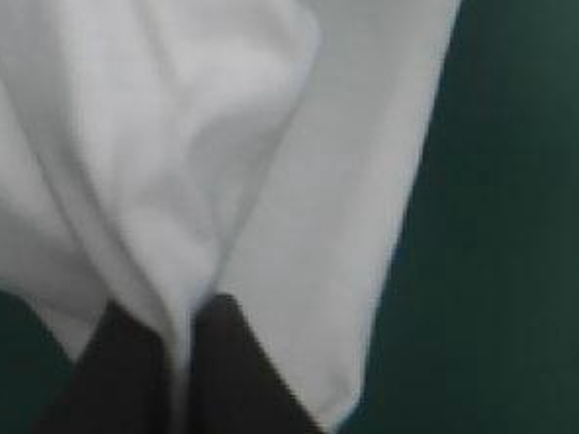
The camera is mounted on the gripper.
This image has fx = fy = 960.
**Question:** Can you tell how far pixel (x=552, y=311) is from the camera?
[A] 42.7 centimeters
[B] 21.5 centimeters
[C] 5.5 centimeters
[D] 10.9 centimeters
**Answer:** B

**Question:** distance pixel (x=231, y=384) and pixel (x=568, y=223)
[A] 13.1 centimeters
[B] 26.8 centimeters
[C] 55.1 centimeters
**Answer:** A

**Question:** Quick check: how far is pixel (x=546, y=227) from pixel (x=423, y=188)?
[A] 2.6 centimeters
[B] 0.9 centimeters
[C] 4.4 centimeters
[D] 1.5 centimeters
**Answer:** A

